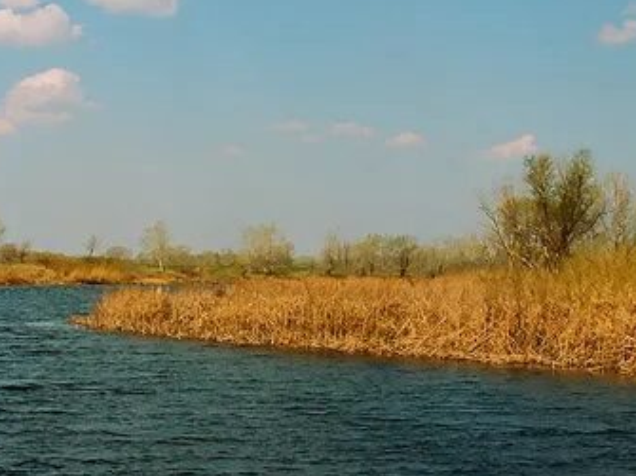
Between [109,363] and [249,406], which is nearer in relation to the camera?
[249,406]

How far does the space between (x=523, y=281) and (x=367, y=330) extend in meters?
4.56

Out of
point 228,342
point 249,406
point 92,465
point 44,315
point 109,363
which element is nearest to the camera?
point 92,465

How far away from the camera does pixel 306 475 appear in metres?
14.7

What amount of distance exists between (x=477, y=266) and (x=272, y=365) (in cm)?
1552

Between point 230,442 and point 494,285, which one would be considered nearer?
point 230,442

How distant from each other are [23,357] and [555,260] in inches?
758

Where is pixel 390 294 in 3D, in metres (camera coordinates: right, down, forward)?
(2.07, 1.70, 32.87)

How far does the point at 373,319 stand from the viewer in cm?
3157

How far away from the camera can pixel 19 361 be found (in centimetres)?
2835

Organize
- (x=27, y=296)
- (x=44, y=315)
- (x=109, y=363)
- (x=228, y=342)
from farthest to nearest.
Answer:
(x=27, y=296) → (x=44, y=315) → (x=228, y=342) → (x=109, y=363)

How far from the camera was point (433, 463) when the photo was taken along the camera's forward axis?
616 inches

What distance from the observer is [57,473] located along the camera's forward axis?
568 inches

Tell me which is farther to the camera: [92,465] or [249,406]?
[249,406]

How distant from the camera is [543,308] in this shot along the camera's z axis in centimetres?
2921

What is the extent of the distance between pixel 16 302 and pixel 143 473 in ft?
148

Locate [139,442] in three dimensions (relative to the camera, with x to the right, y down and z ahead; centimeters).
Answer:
(-285, 325, 1671)

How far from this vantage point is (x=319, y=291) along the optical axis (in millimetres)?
33937

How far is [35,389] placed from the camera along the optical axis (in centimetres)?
2271

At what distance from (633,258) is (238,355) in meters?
10.7

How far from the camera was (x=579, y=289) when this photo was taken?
29.0 metres

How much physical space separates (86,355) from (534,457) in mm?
16707

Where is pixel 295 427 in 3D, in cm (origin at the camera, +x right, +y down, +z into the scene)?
(-44, 319, 1820)
